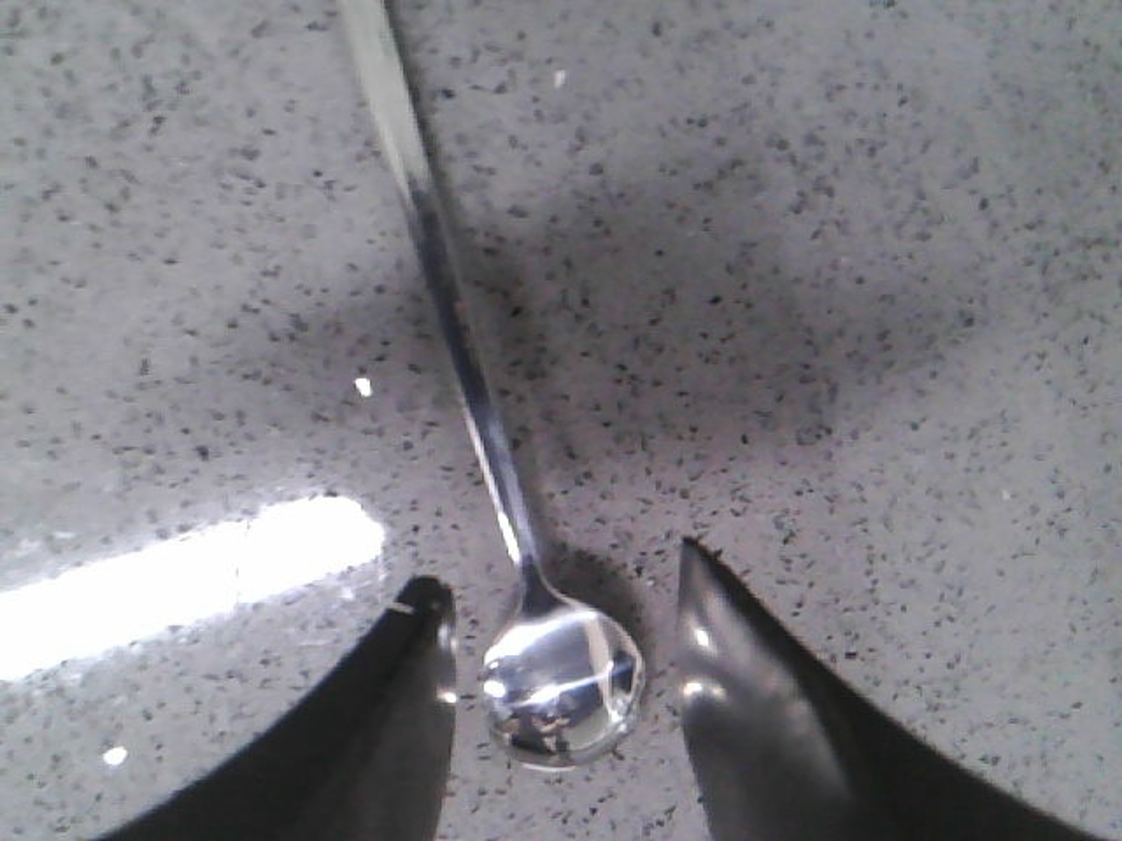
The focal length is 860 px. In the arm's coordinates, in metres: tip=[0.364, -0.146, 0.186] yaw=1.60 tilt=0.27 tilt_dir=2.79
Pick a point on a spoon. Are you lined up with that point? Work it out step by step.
Spoon: at (528, 598)
Spot straight below the gripper: (539, 508)
Gap right in the image ≈ -0.004 m
Gap up in the image ≈ -0.021 m
Image right, in the arm's axes = (cos(yaw), sin(yaw)) = (cos(1.60), sin(1.60)) = (-0.029, 1.000)
Image up, in the arm's axes = (-sin(yaw), cos(yaw)) = (-1.000, -0.029)
Move = gap right × image right + gap up × image up = -0.004 × (-0.029, 1.000) + (-0.021) × (-1.000, -0.029) = (0.021, -0.003) m
New position = tip + move = (0.364, -0.146) + (0.021, -0.003) = (0.385, -0.149) m
Length of the move = √(0.021² + (-0.003)²) = 0.021 m
Lined up (within 0.02 m)? 0.021 ≥ 0.02, so no
